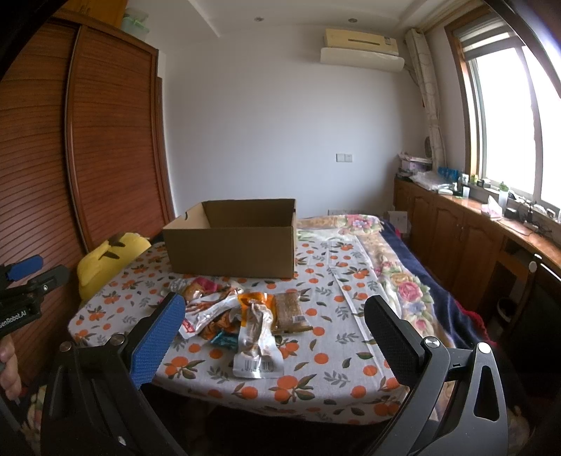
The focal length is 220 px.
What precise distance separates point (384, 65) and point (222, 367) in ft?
8.470

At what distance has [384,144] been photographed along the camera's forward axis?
1.951 metres

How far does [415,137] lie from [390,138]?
33.5 centimetres

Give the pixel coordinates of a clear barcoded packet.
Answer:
(257, 347)

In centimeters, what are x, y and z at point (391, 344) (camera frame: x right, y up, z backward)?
(5.0, -4.9, -7.5)

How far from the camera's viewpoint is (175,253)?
18.82 inches

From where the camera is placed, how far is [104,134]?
0.728 m

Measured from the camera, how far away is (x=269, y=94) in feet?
6.125

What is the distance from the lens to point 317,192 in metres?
2.224

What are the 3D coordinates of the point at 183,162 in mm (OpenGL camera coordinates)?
(-1034, 792, -2195)

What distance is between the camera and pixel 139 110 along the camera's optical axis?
96.2 centimetres

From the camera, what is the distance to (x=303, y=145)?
2.048 m

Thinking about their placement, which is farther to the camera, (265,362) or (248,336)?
(248,336)

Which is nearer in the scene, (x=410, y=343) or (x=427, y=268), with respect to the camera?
(x=410, y=343)

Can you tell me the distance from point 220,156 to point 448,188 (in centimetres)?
219.7

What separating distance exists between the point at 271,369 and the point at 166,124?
2594mm

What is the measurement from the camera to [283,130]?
2.006 m

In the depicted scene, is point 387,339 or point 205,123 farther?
point 205,123
